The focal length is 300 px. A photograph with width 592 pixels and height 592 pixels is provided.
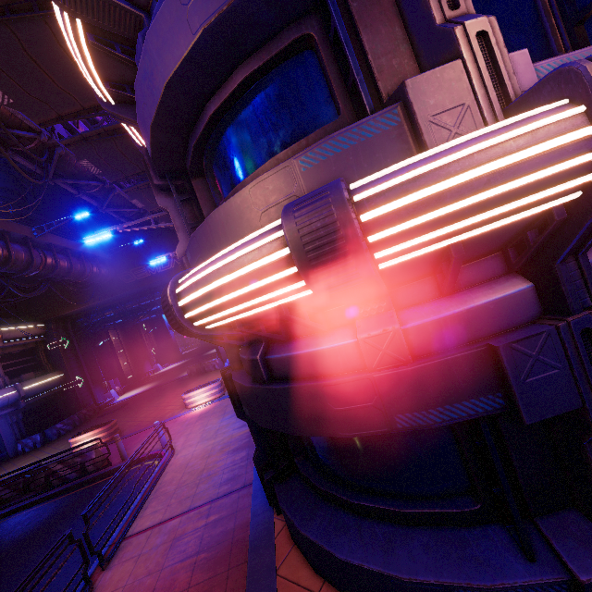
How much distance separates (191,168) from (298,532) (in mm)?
6219

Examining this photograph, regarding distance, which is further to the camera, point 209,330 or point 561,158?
point 209,330

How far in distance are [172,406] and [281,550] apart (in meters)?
15.3

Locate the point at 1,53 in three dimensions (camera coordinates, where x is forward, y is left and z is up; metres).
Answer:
(7.83, 7.80, 6.42)

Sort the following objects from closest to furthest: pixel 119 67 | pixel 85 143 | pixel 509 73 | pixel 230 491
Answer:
pixel 509 73 → pixel 119 67 → pixel 230 491 → pixel 85 143

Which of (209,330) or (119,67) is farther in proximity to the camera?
(119,67)

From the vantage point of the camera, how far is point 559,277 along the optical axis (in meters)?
2.58

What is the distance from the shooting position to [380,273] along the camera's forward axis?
8.52 feet

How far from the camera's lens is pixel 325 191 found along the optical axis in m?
2.25

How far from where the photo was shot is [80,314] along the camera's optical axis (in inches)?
1140

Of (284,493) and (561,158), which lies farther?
(284,493)

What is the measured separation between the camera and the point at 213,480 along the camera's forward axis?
805 cm

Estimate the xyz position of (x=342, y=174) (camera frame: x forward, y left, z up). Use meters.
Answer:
(2.85, -0.45, 1.17)

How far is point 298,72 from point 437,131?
6.70 ft

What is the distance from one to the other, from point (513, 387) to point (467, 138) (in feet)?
6.89

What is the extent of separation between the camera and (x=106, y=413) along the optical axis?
23.7 m

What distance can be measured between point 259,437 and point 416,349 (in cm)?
453

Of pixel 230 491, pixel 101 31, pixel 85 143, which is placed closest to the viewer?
pixel 101 31

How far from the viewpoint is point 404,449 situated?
12.4 feet

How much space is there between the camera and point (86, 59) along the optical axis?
480cm

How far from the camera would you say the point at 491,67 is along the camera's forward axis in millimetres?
2580

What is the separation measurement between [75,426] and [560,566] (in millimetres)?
29450

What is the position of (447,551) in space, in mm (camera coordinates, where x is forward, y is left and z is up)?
(3318, -1695, -2867)
